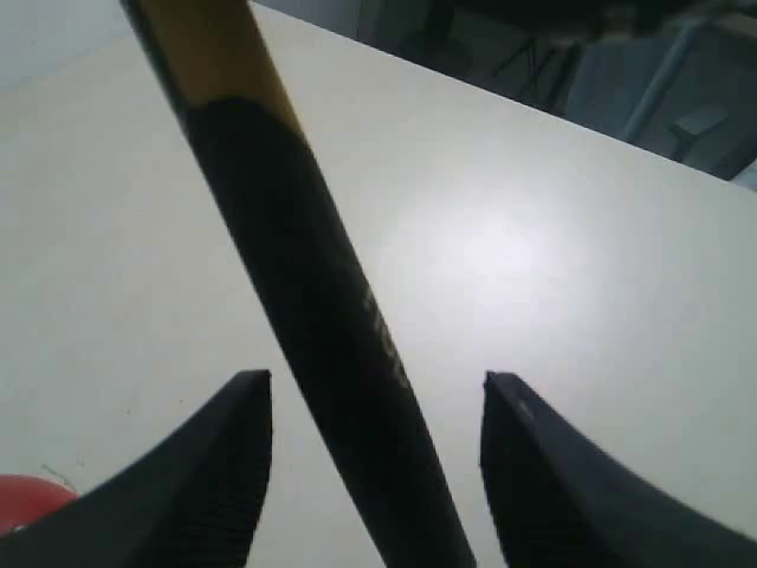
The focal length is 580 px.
Shift the hand to face the black sleeve at pixel (321, 308): how much over and up or down? Tell me briefly. The offset is 1.0 centimeters to the left and 3.4 centimeters up.
distance from camera to the black sleeve at pixel (321, 308)? Tell me briefly. 8.7 centimeters.
